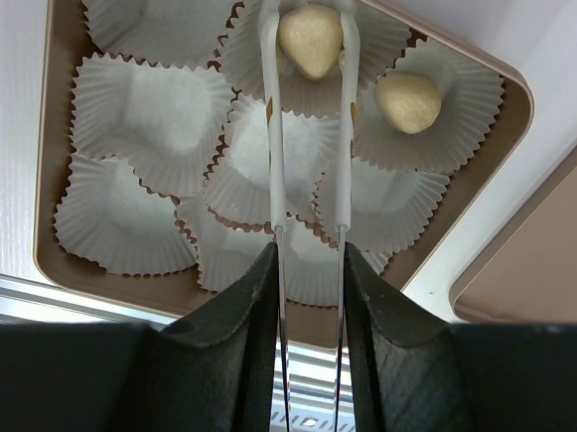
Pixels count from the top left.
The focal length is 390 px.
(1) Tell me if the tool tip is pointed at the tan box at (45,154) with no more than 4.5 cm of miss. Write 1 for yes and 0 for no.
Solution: 0
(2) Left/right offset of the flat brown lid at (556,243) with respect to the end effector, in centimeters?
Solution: My estimate is 17.6 cm to the right.
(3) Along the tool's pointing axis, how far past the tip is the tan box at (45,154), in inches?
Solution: 1.5 in in the pointing direction.
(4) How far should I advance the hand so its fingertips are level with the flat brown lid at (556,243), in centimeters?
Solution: Estimated 7.1 cm.
